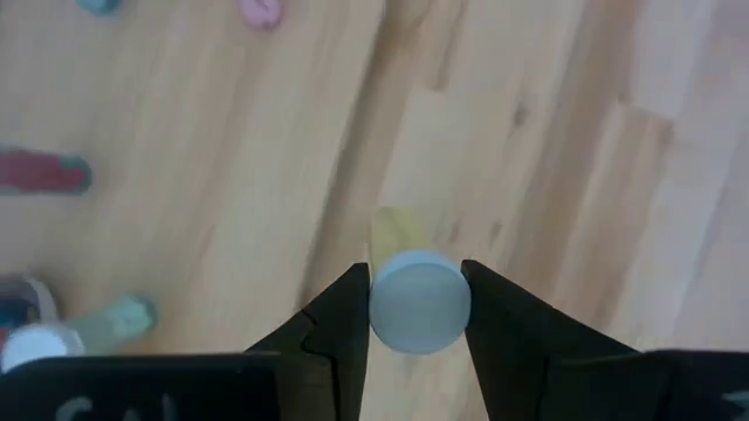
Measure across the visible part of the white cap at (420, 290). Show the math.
Real size ≈ 2.6 cm
Edge pixels: (420, 250), (420, 353)
Apparent size = 353 - 250 = 103 px
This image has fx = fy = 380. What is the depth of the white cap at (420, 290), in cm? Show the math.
Depth = focal length × real size / apparent size = 380 × 2.6 / 103 = 9.6 cm
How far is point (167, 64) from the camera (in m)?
0.203
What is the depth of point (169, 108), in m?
0.204
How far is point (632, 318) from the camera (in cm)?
25.3
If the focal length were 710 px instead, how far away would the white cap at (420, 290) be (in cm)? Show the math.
Depth = focal length × real size / apparent size = 710 × 2.6 / 103 = 17.9 cm
